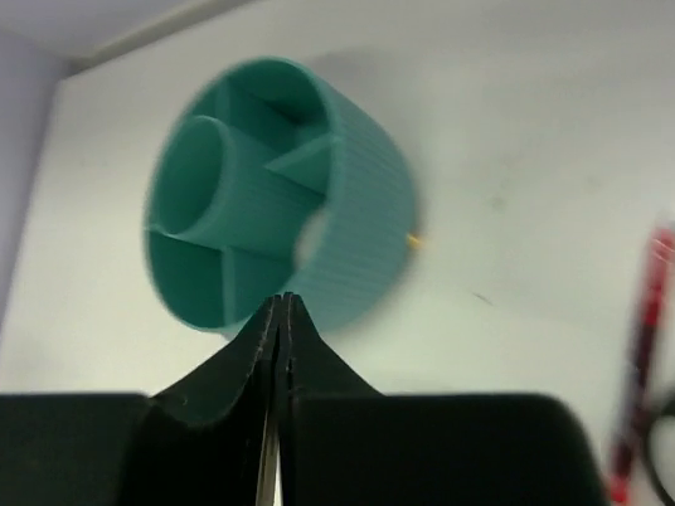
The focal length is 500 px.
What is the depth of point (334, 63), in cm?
36.4
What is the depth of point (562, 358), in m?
0.225
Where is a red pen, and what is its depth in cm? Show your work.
Position in the image: (664, 239)
Edge pixels: (615, 501), (665, 227)
Span in pixels = √((665 - 615)² + (501 - 227)²) = 279 px
Actual span ≈ 11.5 cm
Distance = focal length · actual span / span in pixels = 500 · 11.5 / 279 = 20.6 cm
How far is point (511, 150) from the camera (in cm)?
26.2
